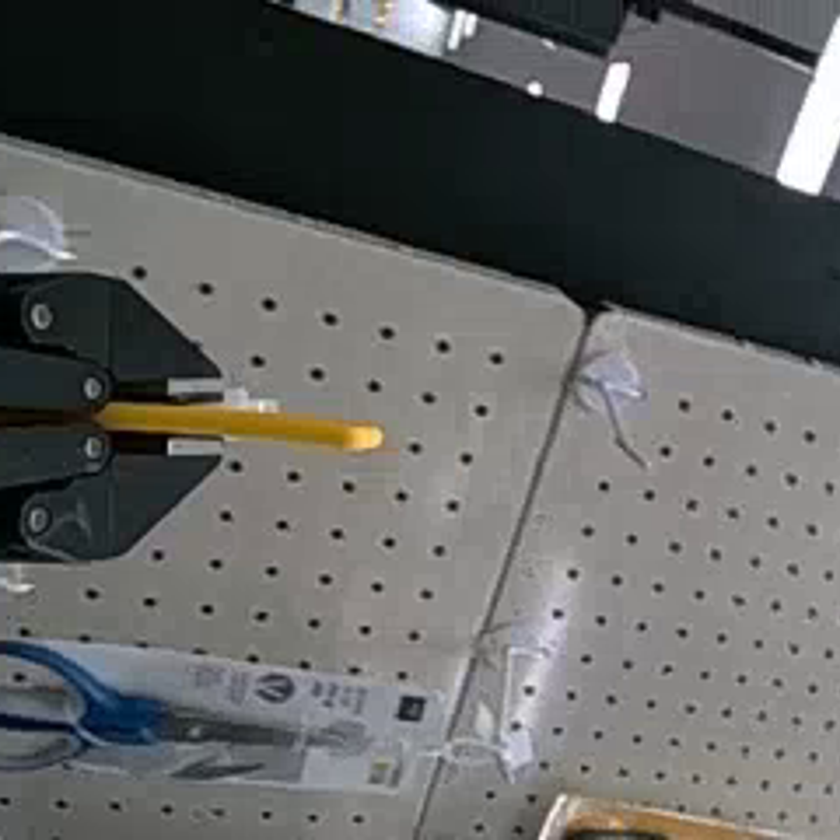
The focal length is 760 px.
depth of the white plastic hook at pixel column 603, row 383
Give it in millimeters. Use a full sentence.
From the look of it, the white plastic hook at pixel column 603, row 383 is 410 mm from the camera.
